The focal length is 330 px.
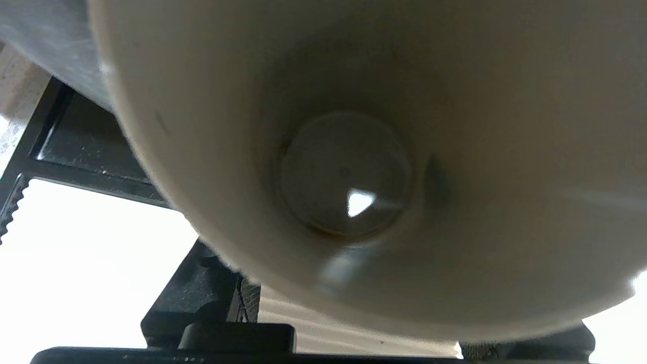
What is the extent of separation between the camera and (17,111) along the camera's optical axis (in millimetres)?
186

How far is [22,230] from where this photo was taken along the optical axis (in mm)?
137

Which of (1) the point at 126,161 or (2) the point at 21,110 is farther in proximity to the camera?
(2) the point at 21,110

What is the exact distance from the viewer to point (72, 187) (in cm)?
14.3

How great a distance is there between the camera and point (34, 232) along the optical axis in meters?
0.136

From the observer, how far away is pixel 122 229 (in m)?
0.137

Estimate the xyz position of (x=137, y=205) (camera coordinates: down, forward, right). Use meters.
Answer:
(0.007, 0.142, -0.081)

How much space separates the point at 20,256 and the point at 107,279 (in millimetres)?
37

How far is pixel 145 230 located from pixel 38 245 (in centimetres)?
4.3

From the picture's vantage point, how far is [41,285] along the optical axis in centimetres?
13.3

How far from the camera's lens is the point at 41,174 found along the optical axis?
144 millimetres

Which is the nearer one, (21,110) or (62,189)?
(62,189)

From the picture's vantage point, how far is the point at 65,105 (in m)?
0.154

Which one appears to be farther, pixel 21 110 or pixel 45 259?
pixel 21 110

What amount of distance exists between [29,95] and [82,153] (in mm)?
79

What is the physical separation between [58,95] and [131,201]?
67 mm

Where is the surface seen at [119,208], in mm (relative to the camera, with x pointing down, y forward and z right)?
(9, 140, -88)

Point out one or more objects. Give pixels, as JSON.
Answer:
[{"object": "light grey cup", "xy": [343, 171]}]
